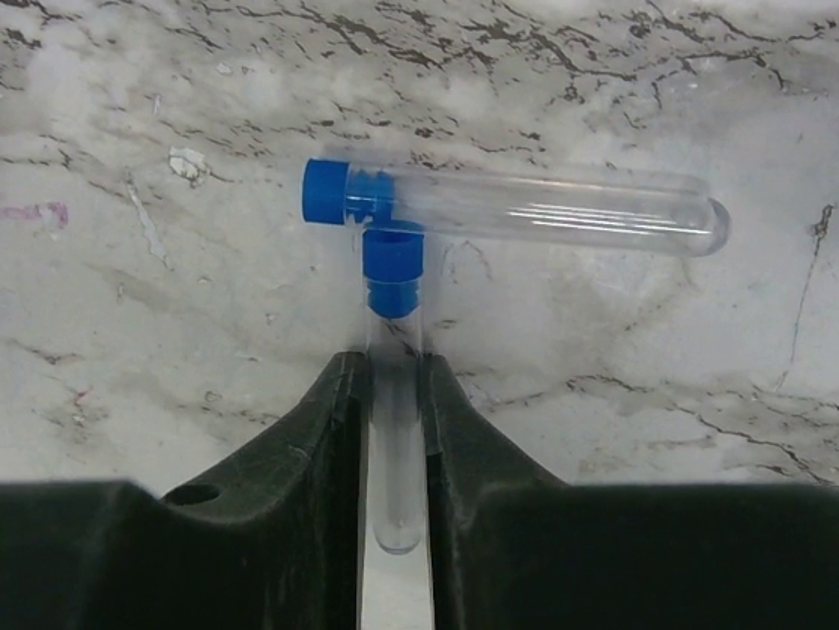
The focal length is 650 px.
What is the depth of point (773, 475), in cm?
16.0
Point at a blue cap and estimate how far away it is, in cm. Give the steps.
Position in the image: (390, 247)
Edge pixels: (363, 271), (423, 271)
Size in pixels = 423 - 363 = 60 px
Physical size ~ 1.2 cm
Depth = focal length * physical size / size in pixels = 650 * 1.2 / 60 = 13.0 cm
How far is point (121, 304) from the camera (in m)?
0.149
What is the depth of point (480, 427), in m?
0.098
